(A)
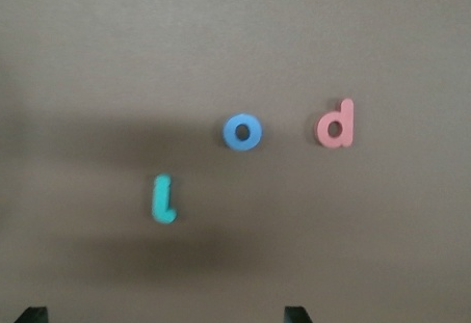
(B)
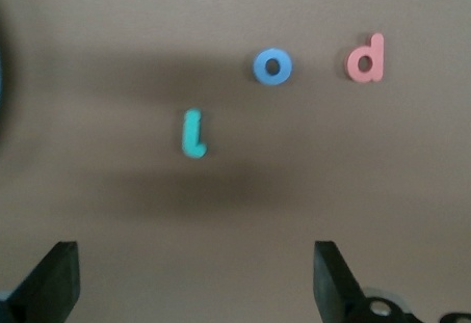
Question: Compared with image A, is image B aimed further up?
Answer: no

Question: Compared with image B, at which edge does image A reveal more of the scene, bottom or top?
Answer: top

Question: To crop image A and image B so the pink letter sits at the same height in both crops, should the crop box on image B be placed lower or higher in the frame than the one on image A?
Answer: higher

